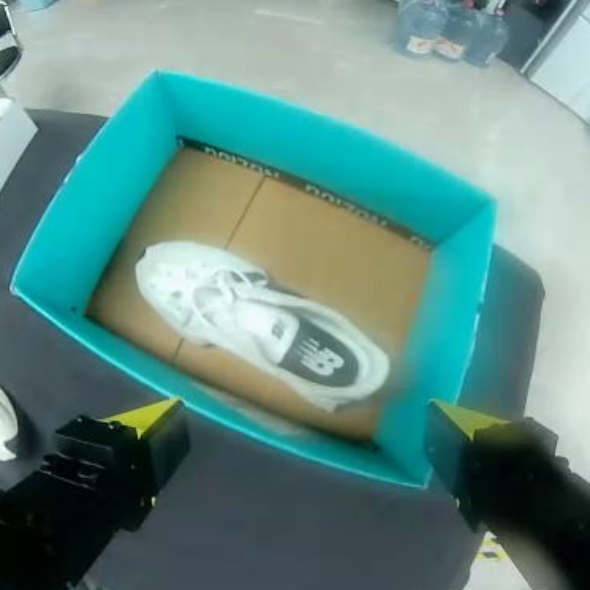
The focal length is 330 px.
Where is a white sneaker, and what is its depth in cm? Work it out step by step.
Location: (211, 295)
Edges: (242, 358), (278, 288)
Span in pixels = √((278 − 242)² + (358 − 288)²) = 79 px
Physical span ≈ 7.4 cm
Depth = focal length × physical span ÷ span in pixels = 330 × 7.4 ÷ 79 = 30.9 cm
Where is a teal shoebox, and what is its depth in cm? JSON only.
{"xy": [378, 177], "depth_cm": 35.2}
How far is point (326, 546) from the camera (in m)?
0.326
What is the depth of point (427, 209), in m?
0.366
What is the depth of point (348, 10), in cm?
174.6
